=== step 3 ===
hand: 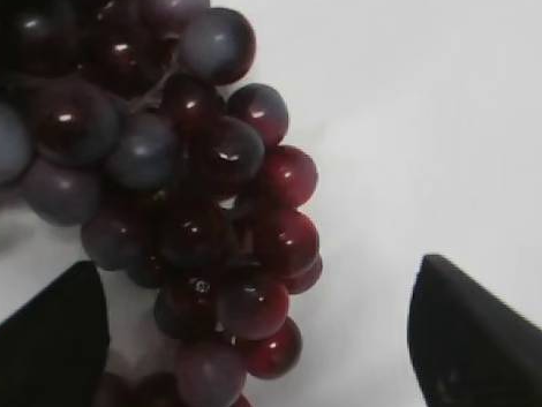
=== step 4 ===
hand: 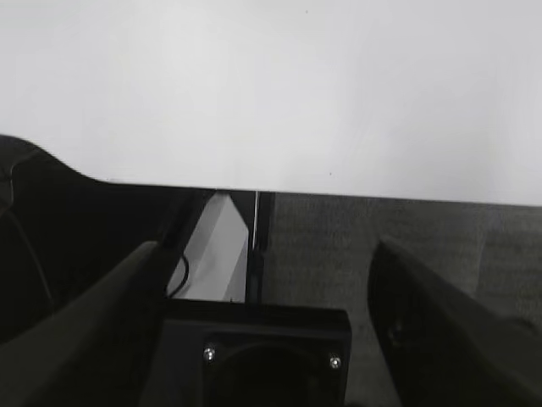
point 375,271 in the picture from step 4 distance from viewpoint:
11.3 cm.
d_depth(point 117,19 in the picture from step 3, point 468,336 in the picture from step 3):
3.0 cm.
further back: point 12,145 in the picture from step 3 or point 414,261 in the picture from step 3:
Point 414,261 in the picture from step 3.
